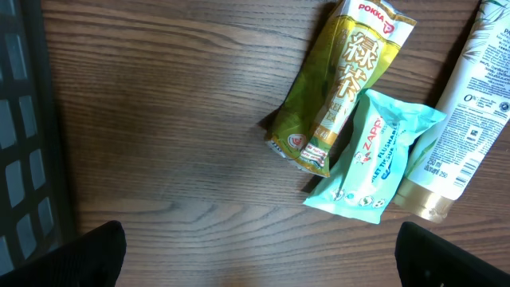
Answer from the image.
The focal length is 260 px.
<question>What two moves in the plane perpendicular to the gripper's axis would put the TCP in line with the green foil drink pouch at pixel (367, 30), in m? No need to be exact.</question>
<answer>0.08 meters right; 0.06 meters up</answer>
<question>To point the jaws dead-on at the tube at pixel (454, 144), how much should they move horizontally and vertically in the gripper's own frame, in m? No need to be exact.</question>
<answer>0.17 meters right; 0.02 meters down</answer>
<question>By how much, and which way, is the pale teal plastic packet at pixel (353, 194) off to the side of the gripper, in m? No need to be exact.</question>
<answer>0.09 meters right</answer>
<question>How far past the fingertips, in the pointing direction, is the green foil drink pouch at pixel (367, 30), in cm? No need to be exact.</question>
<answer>12 centimeters</answer>
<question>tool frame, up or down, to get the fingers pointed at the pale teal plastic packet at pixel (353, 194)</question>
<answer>Down</answer>
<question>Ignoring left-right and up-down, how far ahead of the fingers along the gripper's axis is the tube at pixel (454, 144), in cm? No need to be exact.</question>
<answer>12 centimeters</answer>
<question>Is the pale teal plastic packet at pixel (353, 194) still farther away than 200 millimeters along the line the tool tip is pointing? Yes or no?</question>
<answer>No</answer>
